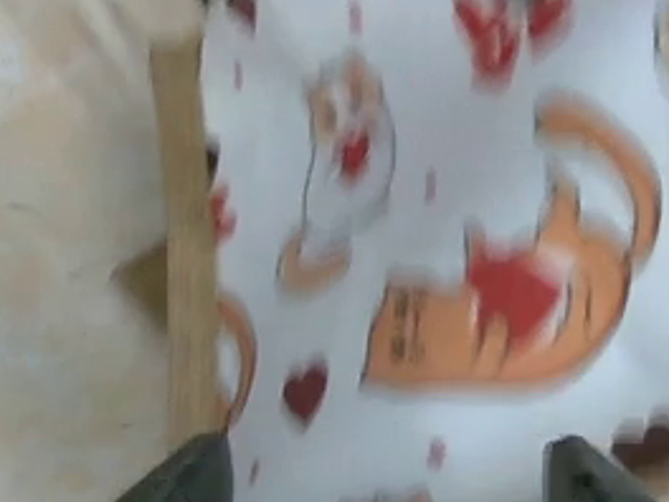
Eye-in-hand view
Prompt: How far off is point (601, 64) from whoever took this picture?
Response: The camera is 18.3cm from point (601, 64).

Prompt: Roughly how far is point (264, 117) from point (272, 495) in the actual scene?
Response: That's roughly 8.8cm.

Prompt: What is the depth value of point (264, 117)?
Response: 23.7cm.

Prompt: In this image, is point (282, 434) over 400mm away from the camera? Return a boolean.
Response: false

